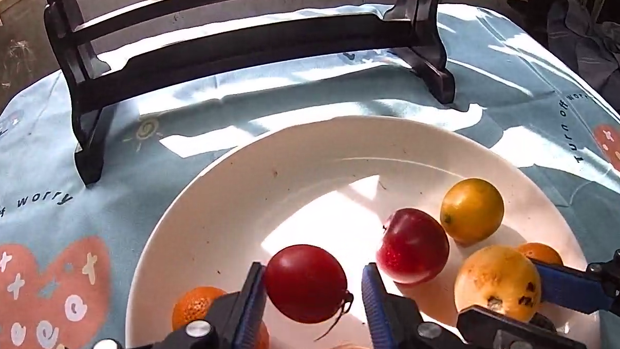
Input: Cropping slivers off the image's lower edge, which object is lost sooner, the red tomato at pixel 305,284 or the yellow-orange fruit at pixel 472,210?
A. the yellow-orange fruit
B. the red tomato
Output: B. the red tomato
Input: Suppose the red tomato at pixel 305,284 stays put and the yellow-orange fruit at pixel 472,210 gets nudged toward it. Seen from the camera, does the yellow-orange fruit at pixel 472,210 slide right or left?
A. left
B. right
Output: A. left
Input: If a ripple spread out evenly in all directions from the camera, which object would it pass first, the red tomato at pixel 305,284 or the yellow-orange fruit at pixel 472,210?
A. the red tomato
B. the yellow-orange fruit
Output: A. the red tomato
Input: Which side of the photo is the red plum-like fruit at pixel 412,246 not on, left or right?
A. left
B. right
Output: A. left
